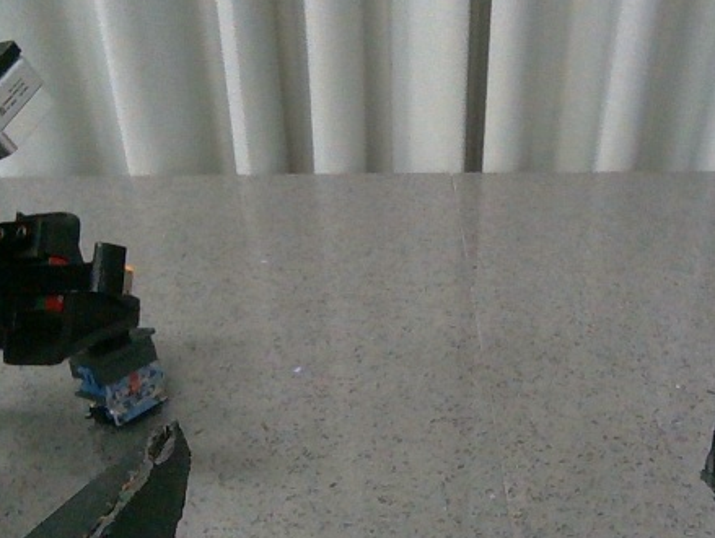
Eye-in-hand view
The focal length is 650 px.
Looking at the spot at pixel (140, 483) and the spot at pixel (303, 137), the camera sits closer to the spot at pixel (140, 483).
The camera is separated from the spot at pixel (676, 454) by 31.2 centimeters.
The spot at pixel (193, 207) appears at a camera distance of 59.8 centimeters.
Between the spot at pixel (5, 238) and the spot at pixel (230, 264), the one more in the foreground is the spot at pixel (5, 238).
Seen from the camera, the spot at pixel (649, 527) lies at a depth of 27.4 centimeters.
distance from the spot at pixel (5, 238) to the spot at pixel (193, 207) is roughly 33.3 centimeters
Measured in 3D, the distance from the spot at pixel (140, 483) to the spot at pixel (649, 527) is 26.1 centimeters.
The distance separating the spot at pixel (303, 137) and the spot at pixel (676, 454) is roughly 49.9 centimeters.
